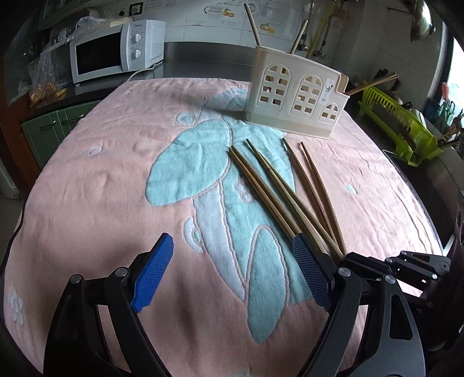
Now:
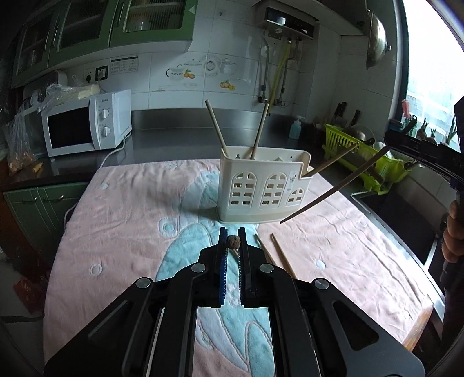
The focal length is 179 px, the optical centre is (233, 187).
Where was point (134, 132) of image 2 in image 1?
[165, 62]
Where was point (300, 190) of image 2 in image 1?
[335, 108]
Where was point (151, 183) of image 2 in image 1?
[177, 89]
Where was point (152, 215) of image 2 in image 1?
[172, 108]
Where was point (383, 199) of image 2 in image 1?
[412, 172]
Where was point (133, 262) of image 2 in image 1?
[137, 143]
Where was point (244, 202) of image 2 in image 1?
[274, 101]
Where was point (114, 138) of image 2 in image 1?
[144, 60]
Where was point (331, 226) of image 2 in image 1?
[364, 161]
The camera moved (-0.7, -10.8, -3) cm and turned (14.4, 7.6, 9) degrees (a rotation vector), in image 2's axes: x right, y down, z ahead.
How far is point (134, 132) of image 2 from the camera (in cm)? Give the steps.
In image 1: (165, 62)
Lens distortion: too large to triangulate
Depth by eye ≈ 87.6 cm
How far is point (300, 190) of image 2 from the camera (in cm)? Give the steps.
In image 1: (335, 108)
Lens distortion: too large to triangulate
Depth by eye ≈ 36.4 cm
